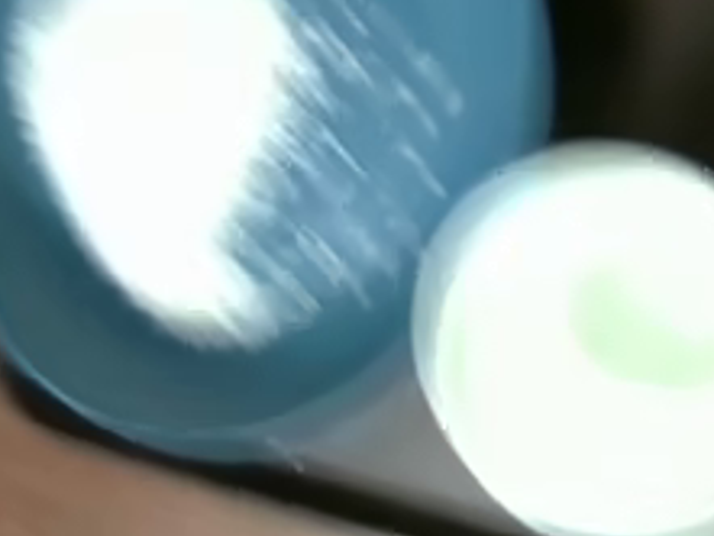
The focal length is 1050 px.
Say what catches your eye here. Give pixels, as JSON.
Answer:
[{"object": "small white cup", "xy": [621, 356]}]

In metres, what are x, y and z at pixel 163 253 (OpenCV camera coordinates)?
(-0.065, -0.005, 0.347)

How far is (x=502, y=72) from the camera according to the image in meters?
0.29

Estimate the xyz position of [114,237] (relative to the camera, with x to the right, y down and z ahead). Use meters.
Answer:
(-0.083, -0.010, 0.354)

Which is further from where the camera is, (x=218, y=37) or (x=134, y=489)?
(x=134, y=489)

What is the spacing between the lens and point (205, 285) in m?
0.34

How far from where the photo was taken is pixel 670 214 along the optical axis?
0.696ft

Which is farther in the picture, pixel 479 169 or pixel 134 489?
pixel 134 489

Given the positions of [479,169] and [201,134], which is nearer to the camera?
[479,169]

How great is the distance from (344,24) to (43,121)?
0.11 meters

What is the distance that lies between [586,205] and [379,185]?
109mm

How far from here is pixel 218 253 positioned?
339 millimetres

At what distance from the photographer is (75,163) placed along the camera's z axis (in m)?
0.36

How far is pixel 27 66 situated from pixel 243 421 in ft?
0.47

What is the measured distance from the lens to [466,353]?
23.2cm

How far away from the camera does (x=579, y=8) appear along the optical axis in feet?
0.96

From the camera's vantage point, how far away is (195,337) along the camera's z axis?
1.119ft

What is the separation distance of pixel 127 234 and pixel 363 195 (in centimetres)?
8.7
